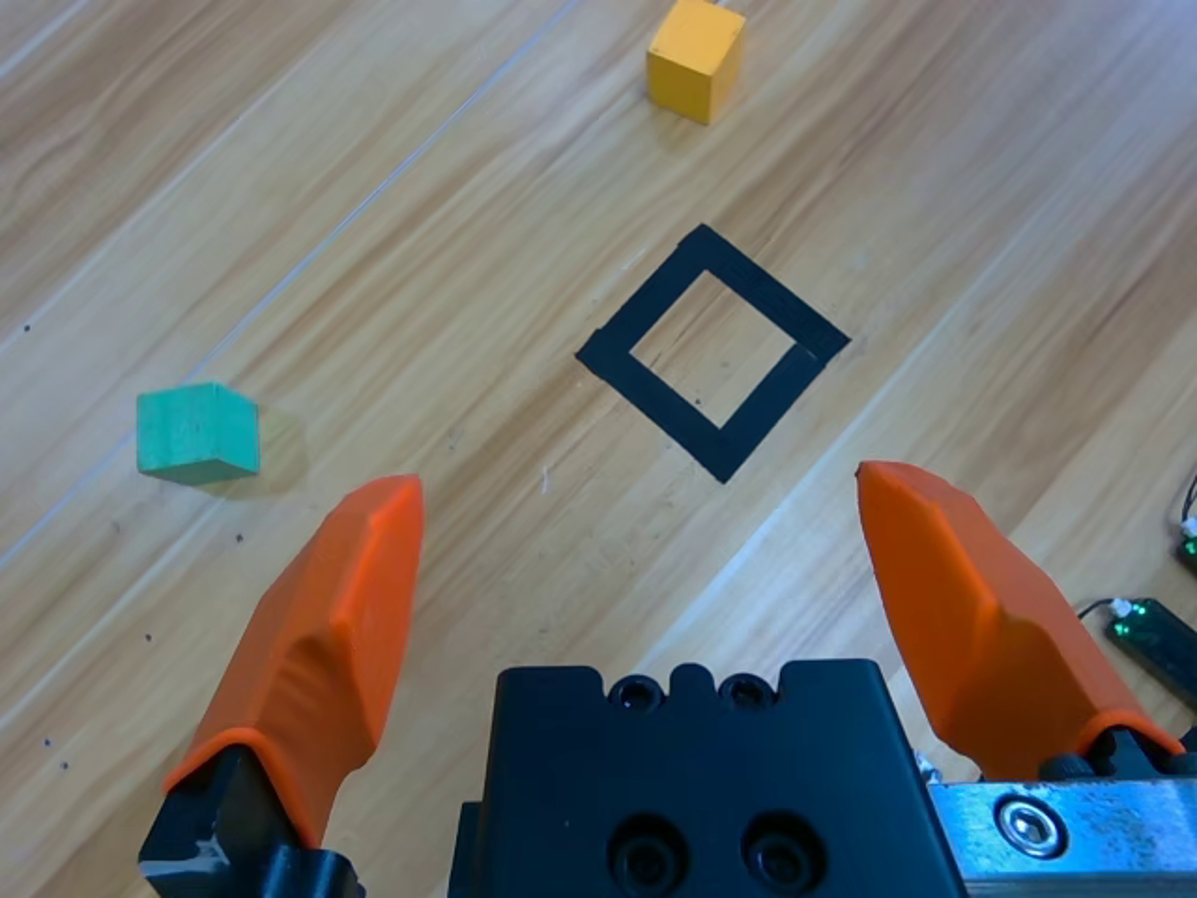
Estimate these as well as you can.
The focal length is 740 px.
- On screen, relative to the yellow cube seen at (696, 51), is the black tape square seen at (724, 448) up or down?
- down
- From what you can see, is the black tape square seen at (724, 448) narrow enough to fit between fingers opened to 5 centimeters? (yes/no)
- no
